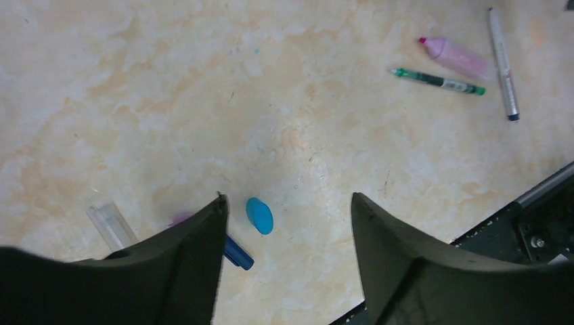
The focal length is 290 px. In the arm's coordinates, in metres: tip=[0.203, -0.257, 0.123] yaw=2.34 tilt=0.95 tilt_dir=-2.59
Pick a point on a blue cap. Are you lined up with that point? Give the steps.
Blue cap: pixel (260, 216)
Spot straight below the gripper: (254, 190)
Gap right in the picture ≈ 0.000 m
Gap up in the picture ≈ -0.018 m
Picture right, in the arm's axes = (cos(yaw), sin(yaw)) = (cos(2.34), sin(2.34)) = (-0.696, 0.718)
Picture up, in the arm's axes = (-sin(yaw), cos(yaw)) = (-0.718, -0.696)
Move = gap right · picture right + gap up · picture up = 0.000 · (-0.696, 0.718) + (-0.018) · (-0.718, -0.696) = (0.013, 0.013) m
New position = tip + move = (0.203, -0.257) + (0.013, 0.013) = (0.216, -0.244) m
Length of the move = √(0.013² + 0.013²) = 0.018 m
Lined up (within 0.02 m)? 0.018 < 0.02, so yes
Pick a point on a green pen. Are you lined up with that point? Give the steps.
Green pen: pixel (449, 84)
Spot straight below the gripper: (254, 190)
Gap right in the picture ≈ 0.205 m
Gap up in the picture ≈ 0.111 m
Picture right, in the arm's axes = (cos(yaw), sin(yaw)) = (cos(2.34), sin(2.34)) = (-0.696, 0.718)
Picture up, in the arm's axes = (-sin(yaw), cos(yaw)) = (-0.718, -0.696)
Move = gap right · picture right + gap up · picture up = 0.205 · (-0.696, 0.718) + 0.111 · (-0.718, -0.696) = (-0.222, 0.070) m
New position = tip + move = (0.203, -0.257) + (-0.222, 0.070) = (-0.019, -0.187) m
Length of the move = √((-0.222)² + 0.070²) = 0.233 m
Lined up (within 0.02 m)? 0.233 ≥ 0.02, so no
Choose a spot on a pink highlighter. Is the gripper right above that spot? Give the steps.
Pink highlighter: pixel (447, 52)
Spot straight below the gripper: (254, 190)
Gap right in the picture ≈ 0.197 m
Gap up in the picture ≈ 0.142 m
Picture right, in the arm's axes = (cos(yaw), sin(yaw)) = (cos(2.34), sin(2.34)) = (-0.696, 0.718)
Picture up, in the arm's axes = (-sin(yaw), cos(yaw)) = (-0.718, -0.696)
Move = gap right · picture right + gap up · picture up = 0.197 · (-0.696, 0.718) + 0.142 · (-0.718, -0.696) = (-0.239, 0.043) m
New position = tip + move = (0.203, -0.257) + (-0.239, 0.043) = (-0.036, -0.214) m
Length of the move = √((-0.239)² + 0.043²) = 0.243 m
Lined up (within 0.02 m)? 0.243 ≥ 0.02, so no
